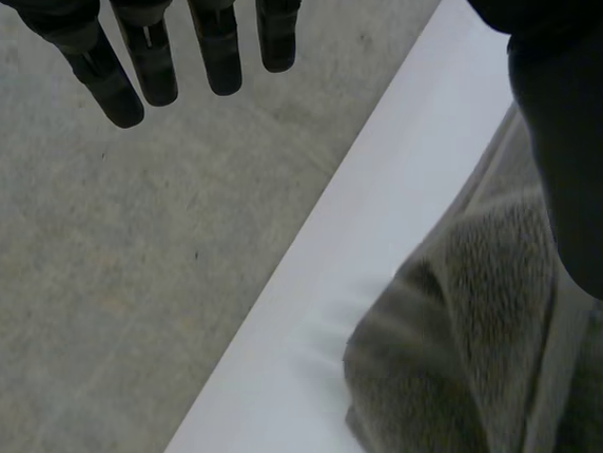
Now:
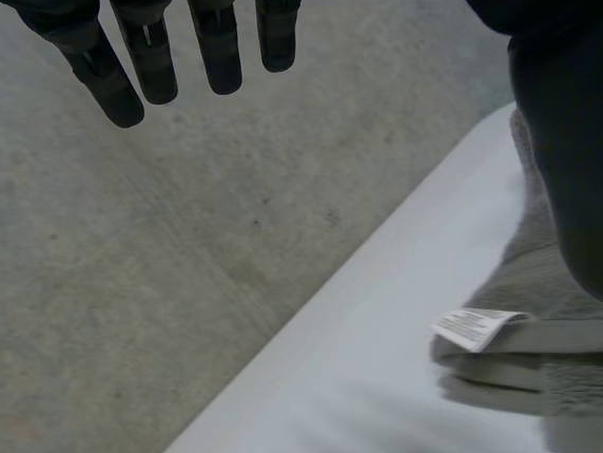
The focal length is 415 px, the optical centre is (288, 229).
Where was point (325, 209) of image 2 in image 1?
[355, 32]
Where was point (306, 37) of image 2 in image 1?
out of view
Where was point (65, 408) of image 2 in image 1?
[149, 275]
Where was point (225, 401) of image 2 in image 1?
[305, 238]
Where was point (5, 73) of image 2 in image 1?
out of view
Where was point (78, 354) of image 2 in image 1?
[145, 221]
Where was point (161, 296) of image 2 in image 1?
[212, 149]
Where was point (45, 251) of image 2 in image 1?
[78, 121]
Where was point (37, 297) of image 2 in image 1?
[85, 170]
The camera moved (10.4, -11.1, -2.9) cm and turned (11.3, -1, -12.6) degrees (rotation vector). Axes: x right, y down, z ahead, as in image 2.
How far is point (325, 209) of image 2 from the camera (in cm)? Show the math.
In image 1: (355, 32)
Lens distortion: small
With the camera's turn undone = (355, 32) rotated by (-11.3, 1, 12.6) degrees = (388, 142)
Shift in y = 142 − 209 = -67 px
Pixels from centre = 142 − 229 = -87 px
Depth = (focal length × move down − pixels from centre × move ahead) ÷ shift = (415 × (-11.1) − (-87) × (-2.9)) ÷ (-67) = (-4606.5 − 252.3) ÷ (-67) = -4858.8 ÷ (-67) = 72.5 cm
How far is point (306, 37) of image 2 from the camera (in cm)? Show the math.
In image 1: out of view, so can't triangulate
Depth ≈ 75.9 cm
